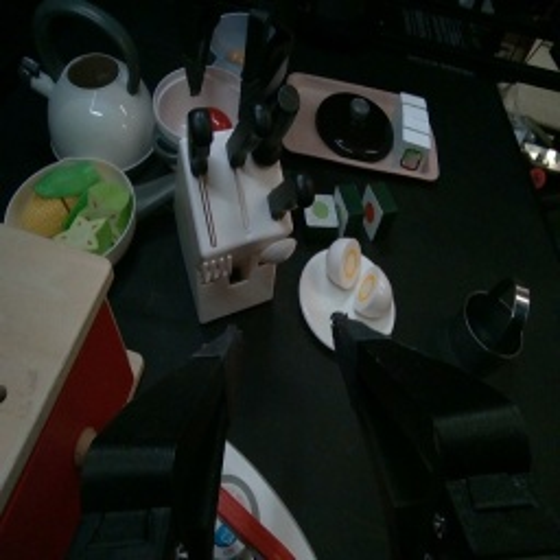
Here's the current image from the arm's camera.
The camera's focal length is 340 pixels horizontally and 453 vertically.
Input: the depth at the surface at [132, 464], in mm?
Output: 69 millimetres
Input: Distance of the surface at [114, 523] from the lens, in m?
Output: 0.068 metres
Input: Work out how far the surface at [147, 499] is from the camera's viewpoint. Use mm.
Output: 69 millimetres
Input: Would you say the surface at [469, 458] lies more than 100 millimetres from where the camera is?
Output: nope
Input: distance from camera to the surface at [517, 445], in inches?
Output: 2.8 inches
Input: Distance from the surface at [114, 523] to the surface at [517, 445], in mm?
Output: 84 millimetres
